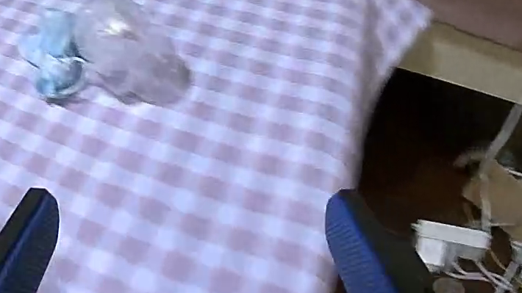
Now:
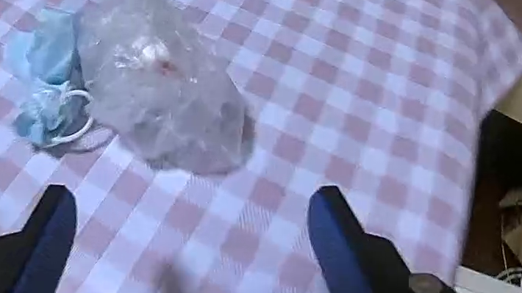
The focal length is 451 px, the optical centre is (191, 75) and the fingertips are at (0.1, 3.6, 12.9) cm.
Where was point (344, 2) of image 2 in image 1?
out of view
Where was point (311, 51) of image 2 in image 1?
[230, 27]
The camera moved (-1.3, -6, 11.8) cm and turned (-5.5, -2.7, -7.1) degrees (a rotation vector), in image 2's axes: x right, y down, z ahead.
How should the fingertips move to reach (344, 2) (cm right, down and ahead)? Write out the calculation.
Match in image 1: out of view, so can't triangulate
Depth by eye ≈ 29.6 cm
Right of the camera ≈ 10.5 cm
Down from the camera ≈ -5.0 cm
Offset = (right, down, depth) - fingertips = (10.5, -5.0, 29.6) - (0.1, 3.6, 12.9) = (10.4, -8.6, 16.7) cm
Between the fingers? no
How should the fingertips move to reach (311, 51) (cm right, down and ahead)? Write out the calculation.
Match in image 1: (230, 27)
Lens distortion: small
Corrected for the turn = (230, 27) rotated by (5.5, 2.7, 7.1) degrees = (261, -11)
Disparity in y = -11 - 51 = -62 px
Pixels from centre = -11 - 75 = -86 px
Depth = (focal length · move down - pixels from centre · move ahead) / disparity = (451 · (-6) - (-86) · 11.8) / (-62) = (-2706 - (-1014.8)) / (-62) = -1691.2 / (-62) = 27.3 cm
Right of the camera = (x - centre x) · depth / focal length = (311 - 191) · 27.3 / 451 = 7.3 cm
Down from the camera = (y - centre y) · depth / focal length = (51 - 75) · 27.3 / 451 = -1.5 cm
Offset = (right, down, depth) - fingertips = (7.3, -1.5, 27.3) - (0.1, 3.6, 12.9) = (7.2, -5.1, 14.4) cm
Between the fingers? no
